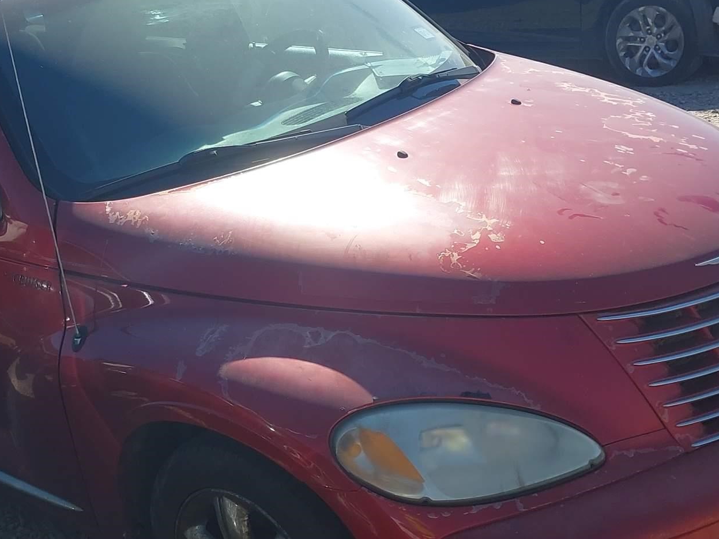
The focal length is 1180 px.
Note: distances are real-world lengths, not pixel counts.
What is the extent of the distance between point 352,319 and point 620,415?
573 millimetres

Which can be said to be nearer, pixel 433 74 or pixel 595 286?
pixel 595 286

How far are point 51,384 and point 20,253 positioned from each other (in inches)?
13.6

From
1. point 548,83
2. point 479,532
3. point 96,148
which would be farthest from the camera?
point 548,83

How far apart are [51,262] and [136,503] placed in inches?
25.4

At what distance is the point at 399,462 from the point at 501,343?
32 centimetres

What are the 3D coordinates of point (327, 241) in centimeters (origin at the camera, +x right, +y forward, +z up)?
(-7, 263, 6)

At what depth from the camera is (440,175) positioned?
9.45 feet

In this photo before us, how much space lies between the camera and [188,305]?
2.67 m

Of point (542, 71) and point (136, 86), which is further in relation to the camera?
point (542, 71)

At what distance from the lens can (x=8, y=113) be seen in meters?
3.06

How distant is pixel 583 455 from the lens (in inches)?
92.2

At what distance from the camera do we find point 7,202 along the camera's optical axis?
117 inches

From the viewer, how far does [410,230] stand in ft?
8.64

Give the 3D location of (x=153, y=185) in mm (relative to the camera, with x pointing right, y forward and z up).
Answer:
(-522, 2963, 212)

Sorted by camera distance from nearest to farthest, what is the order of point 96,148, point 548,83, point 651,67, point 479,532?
point 479,532 < point 96,148 < point 548,83 < point 651,67

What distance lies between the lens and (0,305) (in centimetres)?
307

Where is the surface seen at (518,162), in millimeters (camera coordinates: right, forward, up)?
(382, 2940, 256)

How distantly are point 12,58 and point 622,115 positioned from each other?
1.66 metres

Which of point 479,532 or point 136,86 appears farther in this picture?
point 136,86

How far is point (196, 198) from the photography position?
2860 millimetres

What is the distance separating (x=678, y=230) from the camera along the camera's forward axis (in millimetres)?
2657

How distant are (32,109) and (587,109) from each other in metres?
1.51
